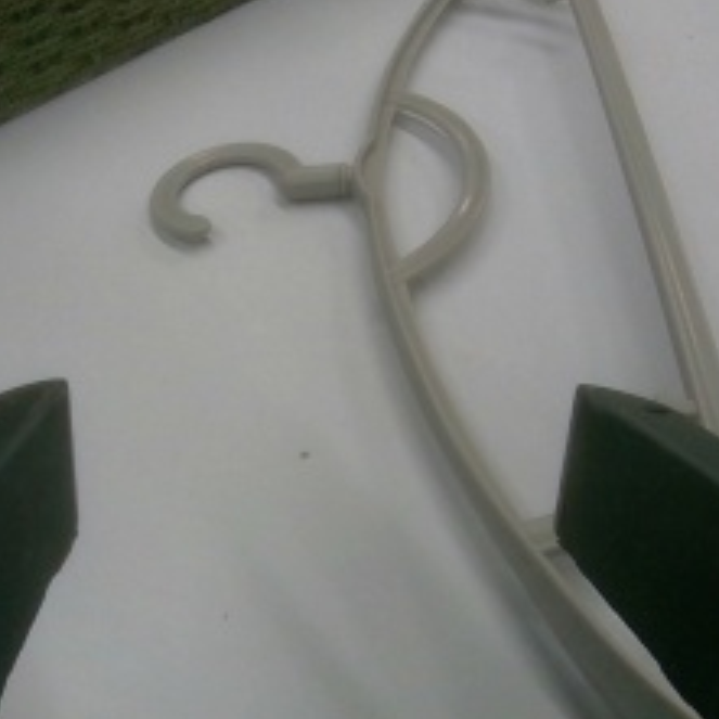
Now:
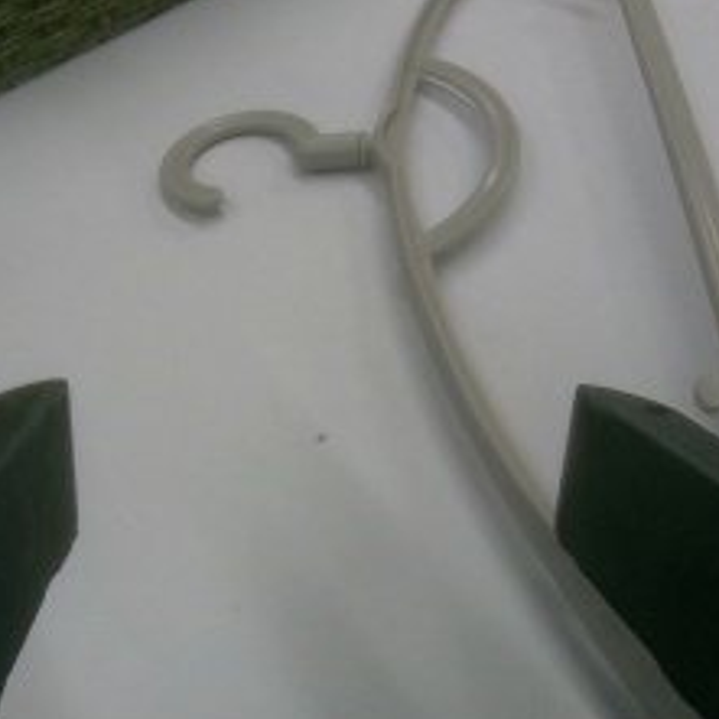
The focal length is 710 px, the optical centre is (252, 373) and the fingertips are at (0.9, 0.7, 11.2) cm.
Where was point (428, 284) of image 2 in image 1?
[404, 308]
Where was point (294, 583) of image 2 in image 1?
[281, 592]
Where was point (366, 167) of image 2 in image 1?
[345, 197]
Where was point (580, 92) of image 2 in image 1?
[547, 125]
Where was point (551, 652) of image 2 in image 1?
[522, 655]
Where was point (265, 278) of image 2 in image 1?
[250, 303]
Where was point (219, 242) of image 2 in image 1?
[207, 269]
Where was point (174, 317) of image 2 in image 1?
[163, 340]
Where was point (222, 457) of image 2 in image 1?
[211, 472]
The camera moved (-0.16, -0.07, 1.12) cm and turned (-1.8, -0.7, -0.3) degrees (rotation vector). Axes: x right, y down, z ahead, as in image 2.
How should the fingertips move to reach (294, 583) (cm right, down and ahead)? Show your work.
Same point in image 1: (281, 592)
Lens distortion: small
Without the rotation = (281, 592) rotated by (1.8, 0.7, 0.3) degrees = (288, 568)
Parallax in y = 568 - 583 = -15 px
Pixels from centre = 568 - 373 = 195 px
Depth = (focal length * move down - pixels from centre * move ahead) / parallax = (710 * (-0.07) - 195 * 1.12) / (-15) = (-49.7 - 218.4) / (-15) = -268.1 / (-15) = 17.9 cm
Right of the camera = (x - centre x) * depth / focal length = (294 - 252) * 17.9 / 710 = 1.1 cm
Down from the camera = (y - centre y) * depth / focal length = (583 - 373) * 17.9 / 710 = 5.3 cm
Offset = (right, down, depth) - fingertips = (1.1, 5.3, 17.9) - (0.9, 0.7, 11.2) = (0.2, 4.6, 6.7) cm
Is that point where the fingertips would close? no
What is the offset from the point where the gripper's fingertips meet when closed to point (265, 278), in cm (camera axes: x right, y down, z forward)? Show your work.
Same point in image 1: (250, 303)
Lens distortion: small
Without the rotation = (250, 303) rotated by (1.8, 0.7, 0.3) degrees = (259, 280)
Parallax in x = 259 - 265 = -6 px, too small to triangulate
Estimated depth: about 24.5 cm
Right of the camera = (x - centre x) * depth / focal length = (265 - 252) * 24.5 / 710 = 0.4 cm
Down from the camera = (y - centre y) * depth / focal length = (278 - 373) * 24.5 / 710 = -3.3 cm
Offset = (right, down, depth) - fingertips = (0.4, -3.3, 24.5) - (0.9, 0.7, 11.2) = (-0.5, -4.0, 13.3) cm
Is that point where the fingertips would close? no
